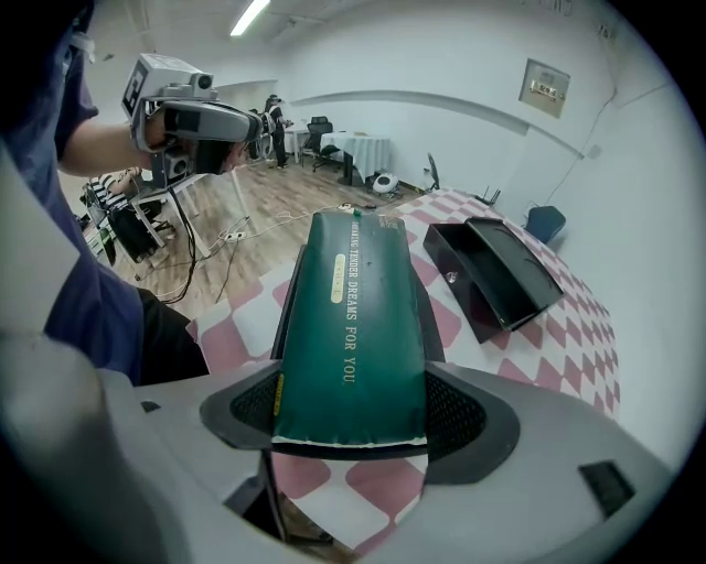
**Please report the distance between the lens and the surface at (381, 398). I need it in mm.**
about 64 mm

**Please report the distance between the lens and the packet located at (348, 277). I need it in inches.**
about 3.6 in

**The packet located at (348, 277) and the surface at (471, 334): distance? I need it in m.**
about 0.262 m

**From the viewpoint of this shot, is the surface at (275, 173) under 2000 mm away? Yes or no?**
no

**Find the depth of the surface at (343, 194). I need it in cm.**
about 233.2 cm

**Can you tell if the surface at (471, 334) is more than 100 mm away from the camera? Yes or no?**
yes

